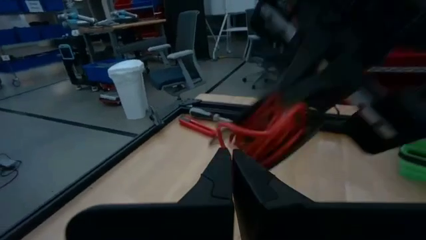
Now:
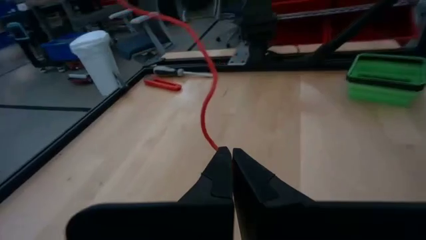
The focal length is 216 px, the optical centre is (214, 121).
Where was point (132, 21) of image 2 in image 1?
[168, 56]
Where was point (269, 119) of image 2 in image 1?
[311, 186]
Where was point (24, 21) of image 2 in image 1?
[73, 44]
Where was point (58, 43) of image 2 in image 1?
[97, 66]
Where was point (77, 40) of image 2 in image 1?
[115, 66]
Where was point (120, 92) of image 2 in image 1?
[155, 129]
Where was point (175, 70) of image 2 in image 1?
[211, 114]
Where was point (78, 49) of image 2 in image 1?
[114, 74]
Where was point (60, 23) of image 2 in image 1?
[103, 49]
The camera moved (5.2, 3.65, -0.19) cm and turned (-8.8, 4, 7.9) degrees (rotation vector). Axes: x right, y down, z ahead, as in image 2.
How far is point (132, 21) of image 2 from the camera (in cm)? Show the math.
Same point in image 1: (168, 56)
Lens distortion: small
With the camera's turn undone = (168, 56) rotated by (8.8, -4, -7.9) degrees = (137, 25)
Shift in x = 137 - 132 = 5 px, too small to triangulate
Depth: about 174.6 cm
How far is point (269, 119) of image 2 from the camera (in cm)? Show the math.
Same point in image 1: (311, 186)
Lens distortion: small
With the camera's turn undone = (311, 186) rotated by (8.8, -4, -7.9) degrees = (296, 138)
Shift in x = 296 - 269 = 27 px
Pixels from centre = 296 - 214 = 82 px
Depth = (focal length * move right - pixels from centre * move ahead) / shift = (216 * 5.2 - 82 * (-0.19)) / 27 = (1123.2 - (-15.58)) / 27 = 1138.78 / 27 = 42.2 cm
